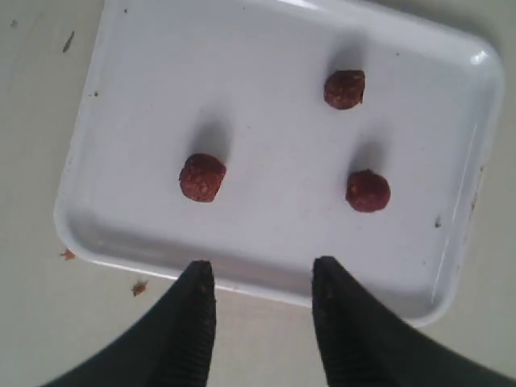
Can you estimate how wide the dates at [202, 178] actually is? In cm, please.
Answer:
2.4
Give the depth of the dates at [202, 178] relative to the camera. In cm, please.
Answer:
23.0
